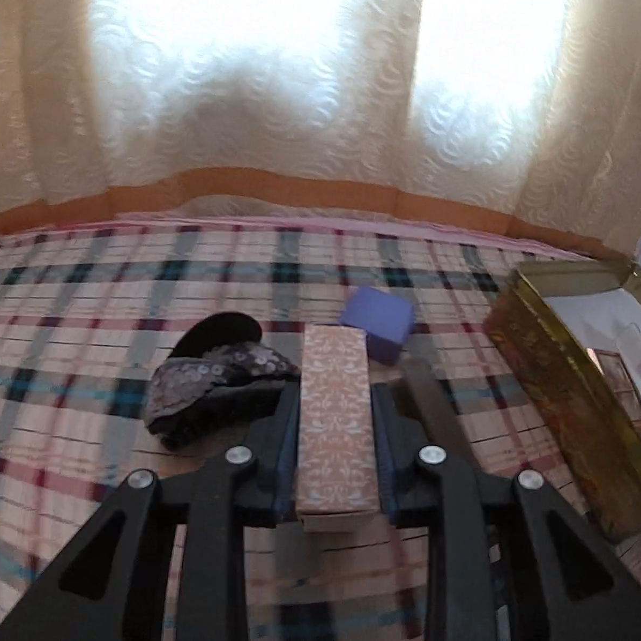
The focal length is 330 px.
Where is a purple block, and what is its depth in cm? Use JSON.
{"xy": [381, 315], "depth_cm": 18.6}
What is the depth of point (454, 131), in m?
0.25
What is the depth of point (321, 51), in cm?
19.2
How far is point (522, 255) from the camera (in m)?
0.31
